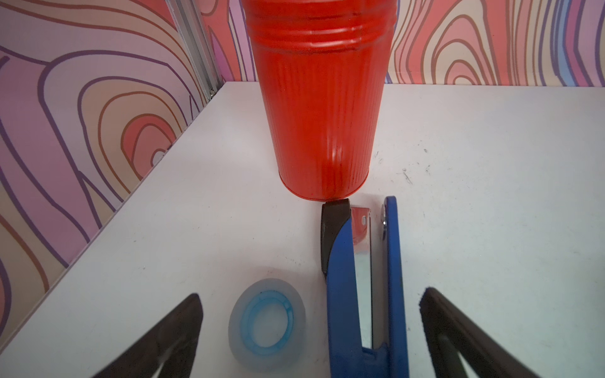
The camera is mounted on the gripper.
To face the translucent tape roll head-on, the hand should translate 2.5 cm left and 5.8 cm down.
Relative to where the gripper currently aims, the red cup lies 1.0 cm right and 10.1 cm up.
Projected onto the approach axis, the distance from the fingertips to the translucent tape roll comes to 3.4 cm.
